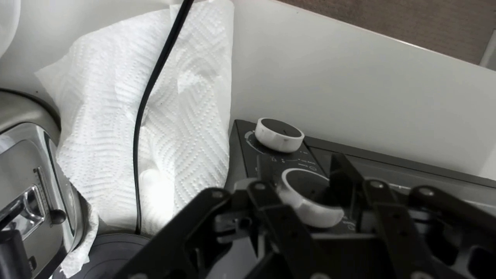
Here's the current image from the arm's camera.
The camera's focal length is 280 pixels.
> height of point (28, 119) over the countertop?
About 0.050 metres
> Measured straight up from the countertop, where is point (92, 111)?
About 0.040 metres
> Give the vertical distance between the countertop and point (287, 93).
About 0.000 metres
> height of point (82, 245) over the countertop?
About 0.035 metres
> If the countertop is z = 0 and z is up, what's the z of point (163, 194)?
About 0.017 metres
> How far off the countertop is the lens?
About 0.300 metres
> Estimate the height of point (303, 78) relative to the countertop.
About 0.000 metres
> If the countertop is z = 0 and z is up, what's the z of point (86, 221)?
About 0.025 metres
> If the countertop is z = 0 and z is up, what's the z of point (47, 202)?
About 0.060 metres
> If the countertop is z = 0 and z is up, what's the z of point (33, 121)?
About 0.047 metres
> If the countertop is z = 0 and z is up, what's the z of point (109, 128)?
About 0.019 metres
